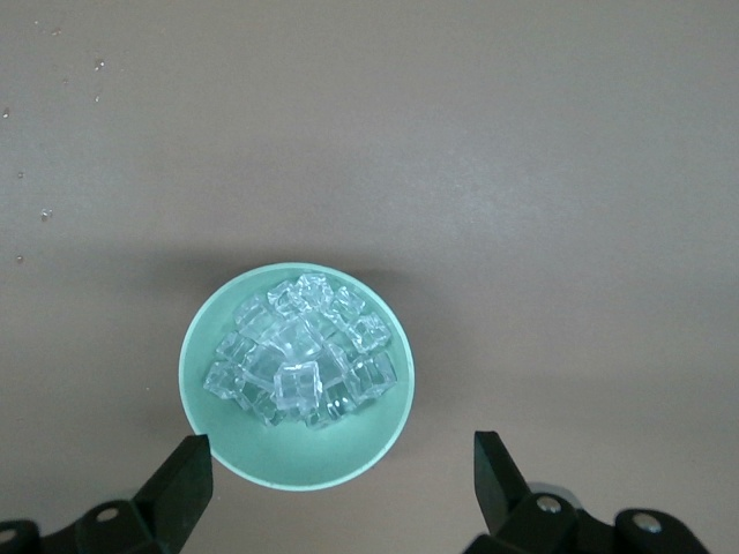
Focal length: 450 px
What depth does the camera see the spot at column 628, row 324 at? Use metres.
0.299m

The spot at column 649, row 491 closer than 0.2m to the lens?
No

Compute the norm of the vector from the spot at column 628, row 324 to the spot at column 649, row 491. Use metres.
0.121m

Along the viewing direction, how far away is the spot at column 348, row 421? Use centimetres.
28.2cm

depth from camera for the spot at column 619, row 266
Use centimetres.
29.6cm

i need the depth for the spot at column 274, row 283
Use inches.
10.6in

